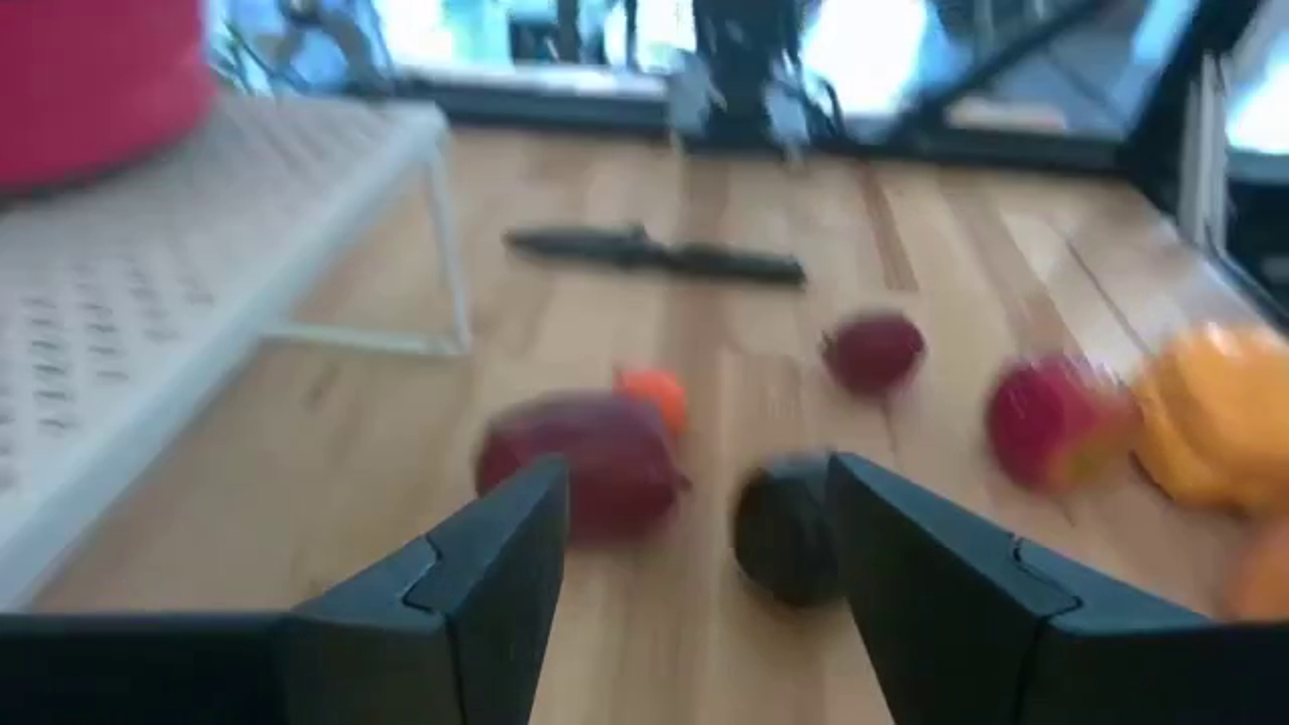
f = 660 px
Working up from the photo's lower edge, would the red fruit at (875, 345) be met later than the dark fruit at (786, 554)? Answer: yes
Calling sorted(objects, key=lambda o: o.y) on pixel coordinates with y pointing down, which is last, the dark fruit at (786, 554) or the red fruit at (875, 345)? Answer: the dark fruit
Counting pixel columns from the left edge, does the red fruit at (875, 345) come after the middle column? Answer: yes
